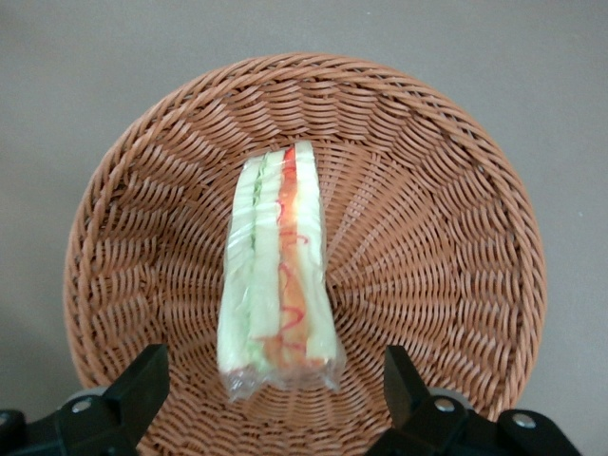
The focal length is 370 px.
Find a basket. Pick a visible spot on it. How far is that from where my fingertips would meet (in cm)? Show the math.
Where the fingertips would meet: pixel (279, 350), depth ≈ 16.3 cm
Basket: pixel (446, 237), depth ≈ 26.2 cm
Forward = object depth − fingertip depth = 26.2 − 16.3 = 9.9 cm
Right of the fingertips ≈ 11.2 cm
Down from the fingertips ≈ -4.9 cm
Total distance = √(forward² + right² + down²) = √(9.9² + 11.2² + (-4.9)²) = 15.7 cm
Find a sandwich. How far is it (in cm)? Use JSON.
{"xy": [277, 275], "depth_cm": 16.8}
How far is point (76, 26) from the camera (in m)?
0.256
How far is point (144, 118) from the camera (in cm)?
20.8
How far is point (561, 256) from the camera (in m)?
0.278
